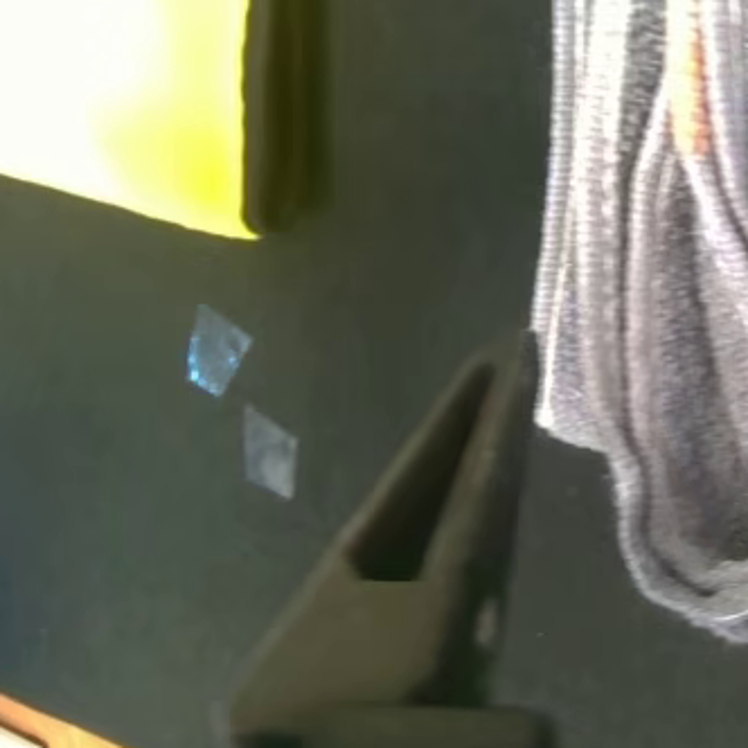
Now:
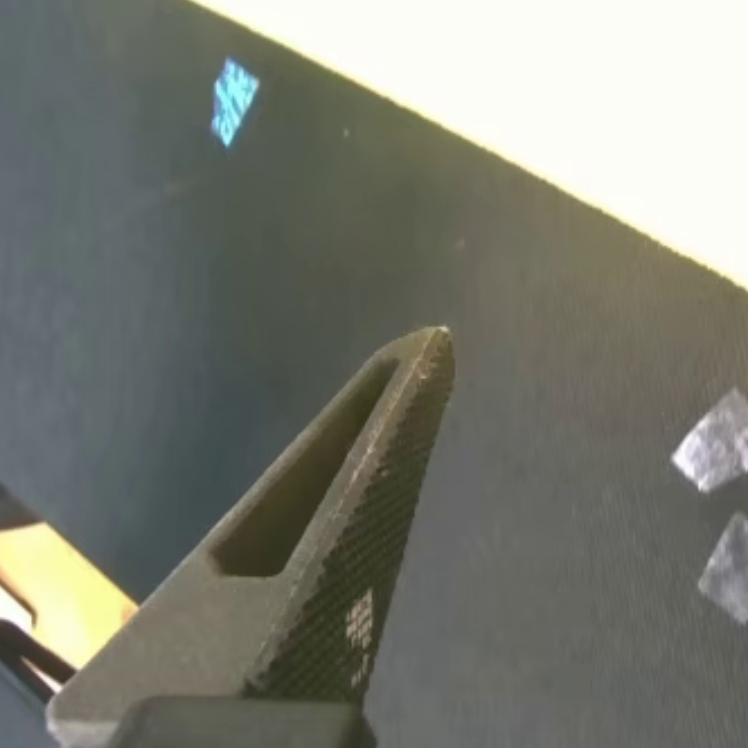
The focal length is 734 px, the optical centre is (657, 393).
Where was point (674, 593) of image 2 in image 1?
[238, 489]
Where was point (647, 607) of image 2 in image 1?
[227, 507]
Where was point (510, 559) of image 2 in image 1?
[130, 505]
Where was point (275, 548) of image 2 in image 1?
on the gripper
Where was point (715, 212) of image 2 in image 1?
[107, 162]
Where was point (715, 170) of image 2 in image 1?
[93, 127]
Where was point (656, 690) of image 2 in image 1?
[262, 576]
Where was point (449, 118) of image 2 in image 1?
out of view
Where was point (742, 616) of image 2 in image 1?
[284, 490]
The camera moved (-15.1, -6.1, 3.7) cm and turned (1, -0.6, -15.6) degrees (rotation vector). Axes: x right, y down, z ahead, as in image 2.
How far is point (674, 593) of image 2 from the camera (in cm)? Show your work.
Match in image 1: (238, 489)
Lens distortion: small
With the camera's turn undone = (238, 489) rotated by (-1, 0.6, 15.6) degrees = (236, 387)
Parallax in x = 236 - 674 = -438 px
Pixels from centre = 236 - 657 = -421 px
Depth = (focal length * move right - pixels from centre * move ahead) / parallax = (734 * (-15.1) - (-421) * 3.7) / (-438) = (-11083.4 - (-1557.7)) / (-438) = -9525.7 / (-438) = 21.7 cm
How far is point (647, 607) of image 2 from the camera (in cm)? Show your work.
Match in image 1: (227, 507)
Lens distortion: small
With the camera's turn undone = (227, 507) rotated by (-1, 0.6, 15.6) degrees = (220, 401)
Parallax in x = 220 - 647 = -427 px
Pixels from centre = 220 - 657 = -437 px
Depth = (focal length * move right - pixels from centre * move ahead) / parallax = (734 * (-15.1) - (-437) * 3.7) / (-427) = (-11083.4 - (-1616.9)) / (-427) = -9466.5 / (-427) = 22.2 cm
